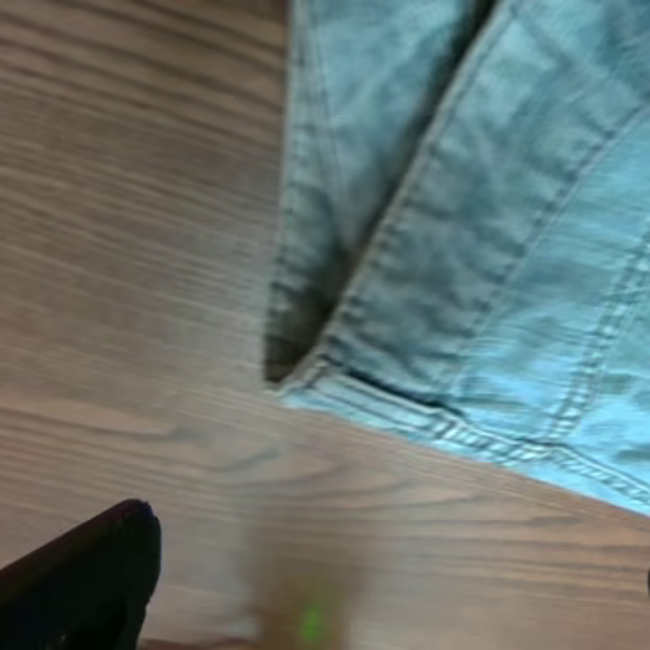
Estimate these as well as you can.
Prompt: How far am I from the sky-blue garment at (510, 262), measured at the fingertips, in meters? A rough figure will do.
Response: 0.11 m

